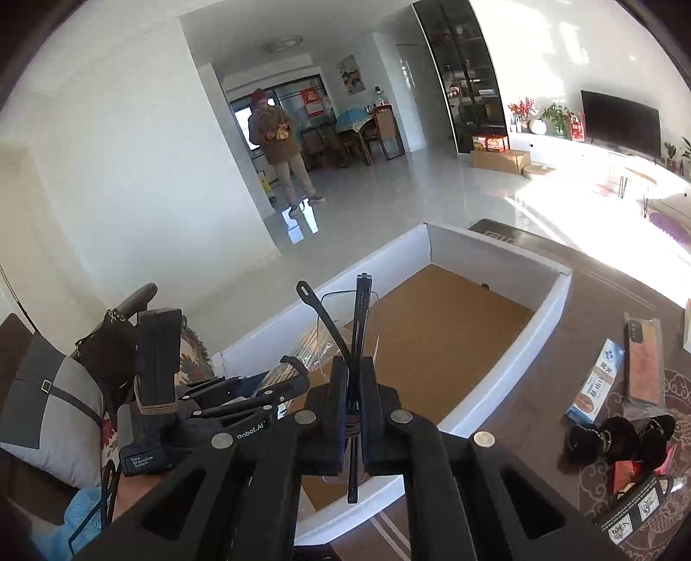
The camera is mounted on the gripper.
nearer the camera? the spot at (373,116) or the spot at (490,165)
the spot at (490,165)
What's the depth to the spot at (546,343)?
about 0.32 m
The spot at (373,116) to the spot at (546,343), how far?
about 4.17 m
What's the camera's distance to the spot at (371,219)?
about 2.17 m
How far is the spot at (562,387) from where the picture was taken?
about 0.26 m
